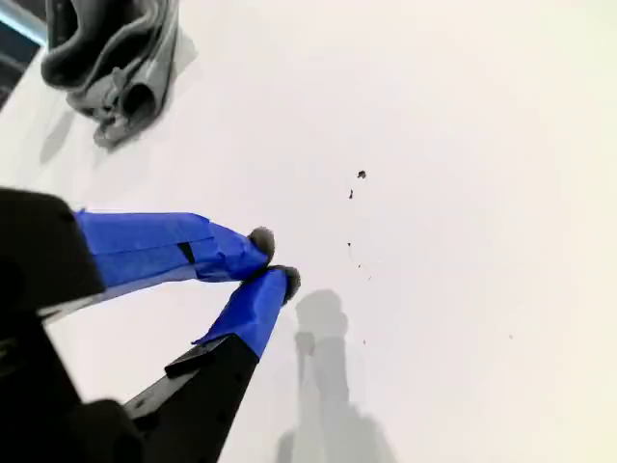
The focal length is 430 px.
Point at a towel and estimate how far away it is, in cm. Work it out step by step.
Position in the image: (120, 59)
Edges: (41, 74), (172, 74)
Span in the image = 172 − 41 = 131 px
True span ≈ 9.5 cm
Distance from the camera = focal length × true span ÷ span in the image = 430 × 9.5 ÷ 131 = 31.2 cm
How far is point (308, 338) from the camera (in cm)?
14.7
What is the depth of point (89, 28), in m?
0.298
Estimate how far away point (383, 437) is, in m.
0.119
